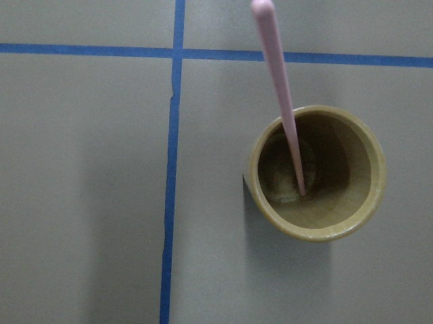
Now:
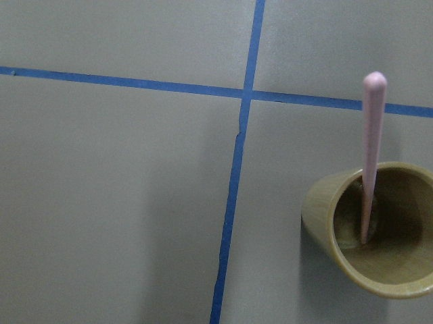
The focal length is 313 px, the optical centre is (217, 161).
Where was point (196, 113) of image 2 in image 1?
[125, 77]
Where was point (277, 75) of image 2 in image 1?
[207, 31]
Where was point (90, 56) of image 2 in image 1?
[0, 22]
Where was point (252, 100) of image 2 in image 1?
[183, 60]
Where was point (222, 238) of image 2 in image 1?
[166, 206]
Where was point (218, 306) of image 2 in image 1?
[167, 273]
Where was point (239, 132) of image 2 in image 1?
[173, 94]
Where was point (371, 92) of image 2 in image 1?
[258, 18]
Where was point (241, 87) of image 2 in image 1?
[171, 46]
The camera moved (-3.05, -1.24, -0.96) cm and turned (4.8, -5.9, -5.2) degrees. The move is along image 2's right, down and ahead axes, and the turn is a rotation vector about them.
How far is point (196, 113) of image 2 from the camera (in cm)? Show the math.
Match in image 1: (125, 77)
Lens distortion: small
Without the rotation = (125, 77) rotated by (-4.8, 5.9, 5.2) degrees = (167, 100)
Parallax in x = 167 - 196 = -29 px
Pixels from centre = 167 - 217 = -50 px
Depth = (focal length · move right - pixels from centre · move ahead) / parallax = (313 · (-3.05) - (-50) · (-0.96)) / (-29) = (-954.65 - 48) / (-29) = -1002.65 / (-29) = 34.6 cm
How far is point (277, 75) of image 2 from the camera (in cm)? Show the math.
Match in image 1: (207, 31)
Lens distortion: small
Without the rotation = (207, 31) rotated by (-4.8, 5.9, 5.2) degrees = (249, 61)
Parallax in x = 249 - 277 = -28 px
Pixels from centre = 249 - 217 = 32 px
Depth = (focal length · move right - pixels from centre · move ahead) / parallax = (313 · (-3.05) - 32 · (-0.96)) / (-28) = (-954.65 - (-30.72)) / (-28) = -923.93 / (-28) = 33.0 cm
